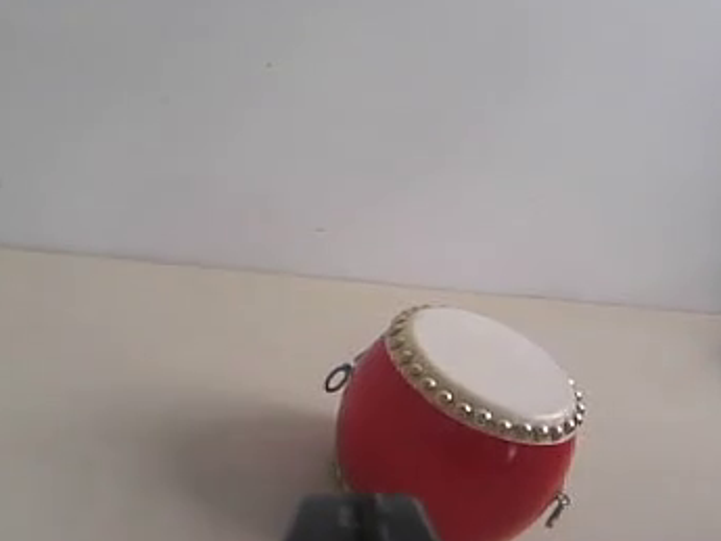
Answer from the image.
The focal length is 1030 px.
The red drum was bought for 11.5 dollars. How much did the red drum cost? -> 11.5 dollars
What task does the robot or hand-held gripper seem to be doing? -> It seems to be approaching the red drum, perhaps to pick it up.
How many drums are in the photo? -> There is one drum.
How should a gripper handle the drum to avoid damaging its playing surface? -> Grip the sides gently, avoiding the white skin.
Where along the depth axis is the drum near (456, 427), counting from the camera in centimeters? -> ~53.2 cm
